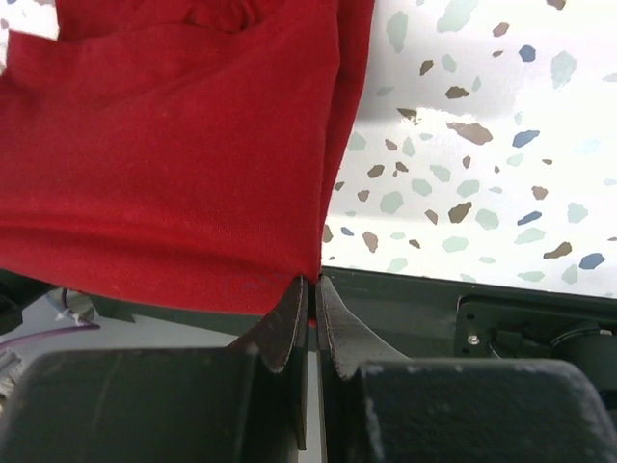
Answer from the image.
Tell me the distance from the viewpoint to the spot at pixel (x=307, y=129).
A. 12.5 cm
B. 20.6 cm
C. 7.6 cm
B.
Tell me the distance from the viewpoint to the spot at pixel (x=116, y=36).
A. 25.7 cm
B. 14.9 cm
A.
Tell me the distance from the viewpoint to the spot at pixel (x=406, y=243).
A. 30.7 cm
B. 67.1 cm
A.
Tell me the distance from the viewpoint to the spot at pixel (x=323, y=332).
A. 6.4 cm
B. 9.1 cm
B.
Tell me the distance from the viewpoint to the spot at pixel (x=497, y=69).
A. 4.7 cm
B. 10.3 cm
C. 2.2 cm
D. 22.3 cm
D.
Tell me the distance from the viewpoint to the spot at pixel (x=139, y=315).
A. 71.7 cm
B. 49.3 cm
B.
